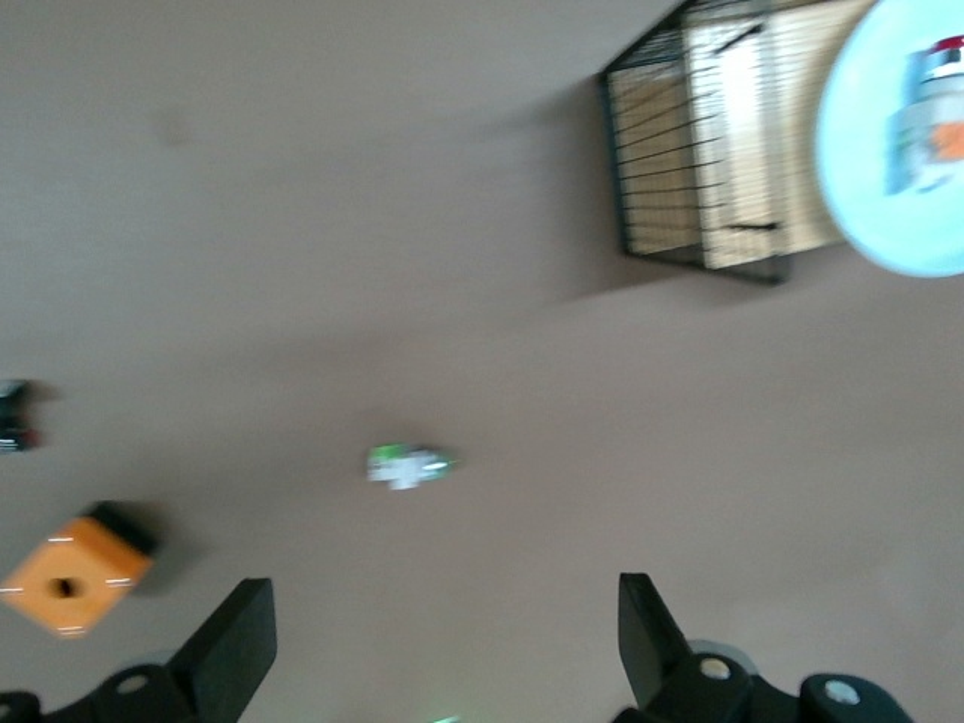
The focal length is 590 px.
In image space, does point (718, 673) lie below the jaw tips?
yep
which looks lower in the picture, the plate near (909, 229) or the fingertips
the fingertips
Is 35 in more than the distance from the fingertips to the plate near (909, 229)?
yep
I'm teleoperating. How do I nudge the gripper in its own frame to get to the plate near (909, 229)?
right 11.4 in, up 5.3 in, forward 9.1 in
